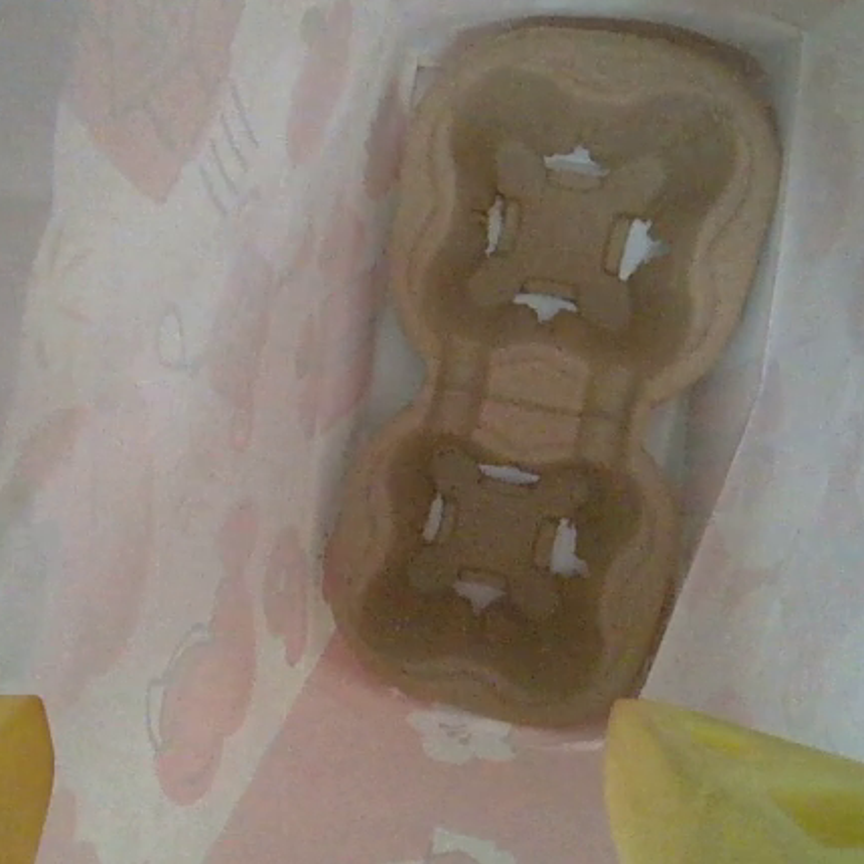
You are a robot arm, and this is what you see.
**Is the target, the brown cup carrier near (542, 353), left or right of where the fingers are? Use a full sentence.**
To center on the brown cup carrier near (542, 353), the arm must translate right.

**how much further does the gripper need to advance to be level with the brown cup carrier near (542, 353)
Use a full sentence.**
The gripper's remaining advance to be level with the brown cup carrier near (542, 353) is 17 cm.

